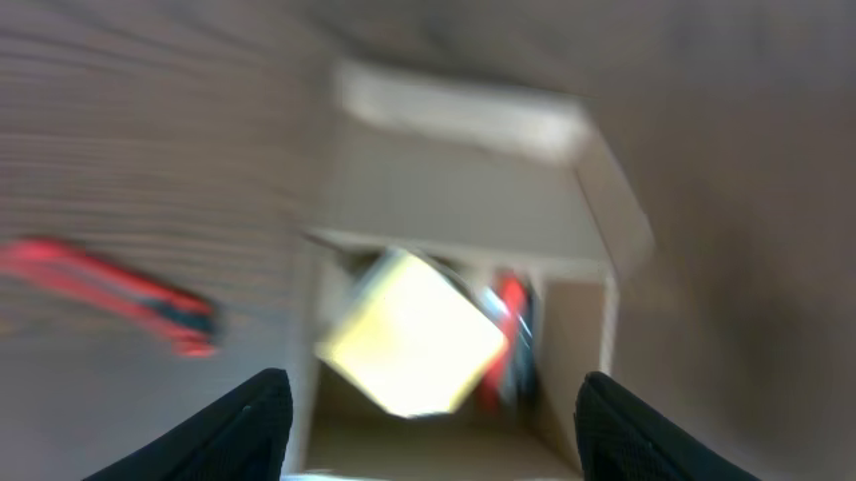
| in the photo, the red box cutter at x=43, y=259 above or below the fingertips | Above. |
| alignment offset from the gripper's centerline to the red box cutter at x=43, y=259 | 28.1 cm to the left, then 7.6 cm down. |
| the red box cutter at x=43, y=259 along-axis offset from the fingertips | 20.1 cm. |
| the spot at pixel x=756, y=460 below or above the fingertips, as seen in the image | Below. |
